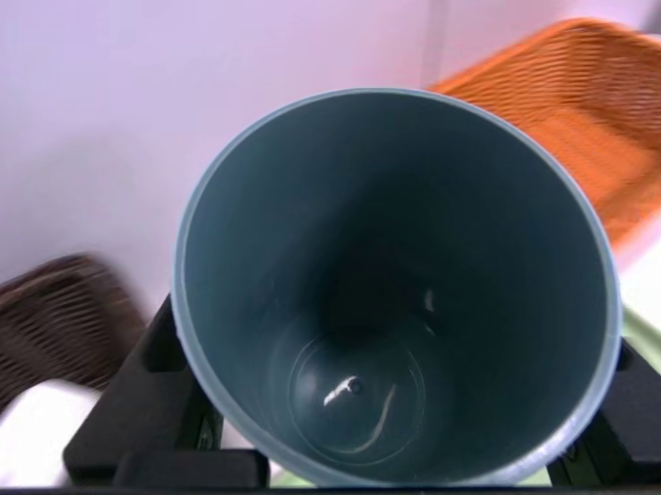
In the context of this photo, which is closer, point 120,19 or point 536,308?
point 536,308

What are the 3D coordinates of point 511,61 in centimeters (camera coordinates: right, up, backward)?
(17.1, 17.6, -41.8)

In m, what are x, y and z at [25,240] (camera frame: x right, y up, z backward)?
(-0.185, 0.004, -0.266)

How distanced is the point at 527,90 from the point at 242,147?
0.452 metres

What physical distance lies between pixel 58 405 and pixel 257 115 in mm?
232

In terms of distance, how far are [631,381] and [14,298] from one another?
309mm

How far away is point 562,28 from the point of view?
0.435 metres

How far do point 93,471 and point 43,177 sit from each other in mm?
241

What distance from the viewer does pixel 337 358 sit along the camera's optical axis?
0.144 m

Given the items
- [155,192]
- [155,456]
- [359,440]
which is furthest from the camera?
[155,192]

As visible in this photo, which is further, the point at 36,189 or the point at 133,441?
the point at 36,189

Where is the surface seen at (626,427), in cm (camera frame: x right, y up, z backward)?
(4.4, -2.7, -6.5)

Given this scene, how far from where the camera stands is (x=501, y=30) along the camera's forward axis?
0.415 m

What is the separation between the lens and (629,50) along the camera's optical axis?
0.423 meters

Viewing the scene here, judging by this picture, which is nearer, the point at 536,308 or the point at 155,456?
the point at 155,456

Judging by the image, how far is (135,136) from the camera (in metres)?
0.267

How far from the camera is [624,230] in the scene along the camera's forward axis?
0.281m

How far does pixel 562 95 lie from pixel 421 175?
0.467 m

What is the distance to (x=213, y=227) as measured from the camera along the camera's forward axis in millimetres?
80

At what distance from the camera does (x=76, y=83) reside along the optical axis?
0.231 metres

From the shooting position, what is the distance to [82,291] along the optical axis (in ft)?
0.944

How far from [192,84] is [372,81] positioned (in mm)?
151

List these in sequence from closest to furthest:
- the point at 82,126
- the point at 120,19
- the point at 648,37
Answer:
the point at 120,19 < the point at 82,126 < the point at 648,37
